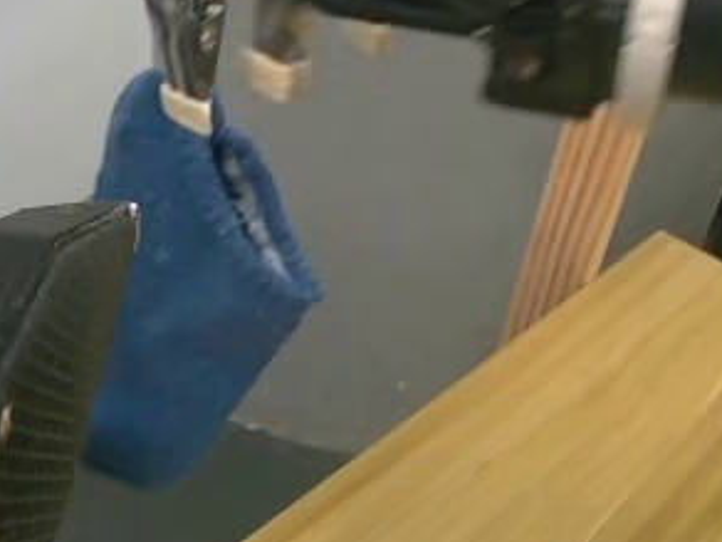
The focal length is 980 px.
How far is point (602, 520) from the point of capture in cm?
42.1

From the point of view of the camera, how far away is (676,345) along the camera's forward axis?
1.696 feet

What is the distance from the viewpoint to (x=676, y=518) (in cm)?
42.9

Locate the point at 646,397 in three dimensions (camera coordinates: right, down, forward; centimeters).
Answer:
(14.2, 6.3, 48.4)

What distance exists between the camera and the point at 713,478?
450mm

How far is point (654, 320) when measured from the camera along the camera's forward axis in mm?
530

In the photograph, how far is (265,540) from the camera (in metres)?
0.388

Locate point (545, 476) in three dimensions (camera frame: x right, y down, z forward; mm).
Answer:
(82, 91, 436)

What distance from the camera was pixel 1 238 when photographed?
0.270ft

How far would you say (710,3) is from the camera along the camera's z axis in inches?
8.51

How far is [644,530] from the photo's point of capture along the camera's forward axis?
42.1 cm
